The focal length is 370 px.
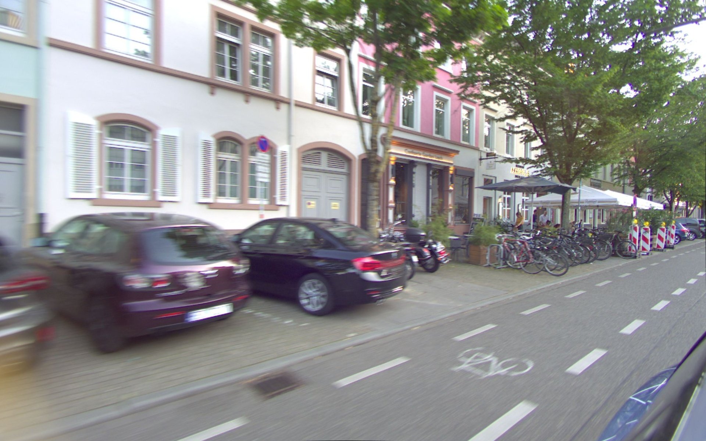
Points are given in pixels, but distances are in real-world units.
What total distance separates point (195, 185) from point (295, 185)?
10.3 feet

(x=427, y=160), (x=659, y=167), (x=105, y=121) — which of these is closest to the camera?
(x=105, y=121)

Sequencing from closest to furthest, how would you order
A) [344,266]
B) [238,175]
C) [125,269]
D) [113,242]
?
[125,269], [113,242], [344,266], [238,175]

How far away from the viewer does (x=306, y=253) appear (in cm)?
568

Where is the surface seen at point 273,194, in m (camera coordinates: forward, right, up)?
(11.33, -2.31, 0.65)

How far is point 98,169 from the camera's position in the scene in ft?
27.6

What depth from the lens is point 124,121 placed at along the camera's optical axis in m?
8.86

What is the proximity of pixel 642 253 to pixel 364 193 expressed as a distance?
1119 centimetres

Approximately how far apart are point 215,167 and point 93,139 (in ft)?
9.24

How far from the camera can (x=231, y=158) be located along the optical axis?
10.6m

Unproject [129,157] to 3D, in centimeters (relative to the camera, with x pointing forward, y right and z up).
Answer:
(946, -566, 146)

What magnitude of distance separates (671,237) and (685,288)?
15509mm

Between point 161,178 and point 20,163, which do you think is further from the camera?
point 161,178

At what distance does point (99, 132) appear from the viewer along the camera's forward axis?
27.5ft

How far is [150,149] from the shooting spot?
921cm

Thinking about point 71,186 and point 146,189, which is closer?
point 71,186

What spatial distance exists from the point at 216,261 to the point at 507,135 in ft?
70.4

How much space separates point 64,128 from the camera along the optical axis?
26.2ft

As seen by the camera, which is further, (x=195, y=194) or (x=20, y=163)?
(x=195, y=194)

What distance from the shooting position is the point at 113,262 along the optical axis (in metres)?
4.03

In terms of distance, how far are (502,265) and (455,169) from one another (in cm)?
800

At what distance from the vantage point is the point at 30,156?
759 cm

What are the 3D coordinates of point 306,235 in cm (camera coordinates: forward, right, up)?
(605, -69, -30)
